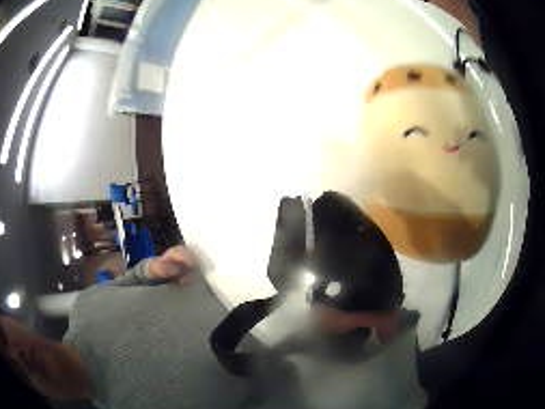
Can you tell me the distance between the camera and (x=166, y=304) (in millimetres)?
285

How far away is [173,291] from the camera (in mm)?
326

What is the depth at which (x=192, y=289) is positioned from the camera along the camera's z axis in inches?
13.47

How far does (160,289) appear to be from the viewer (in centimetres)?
32.3

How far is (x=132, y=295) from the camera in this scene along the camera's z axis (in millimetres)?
277
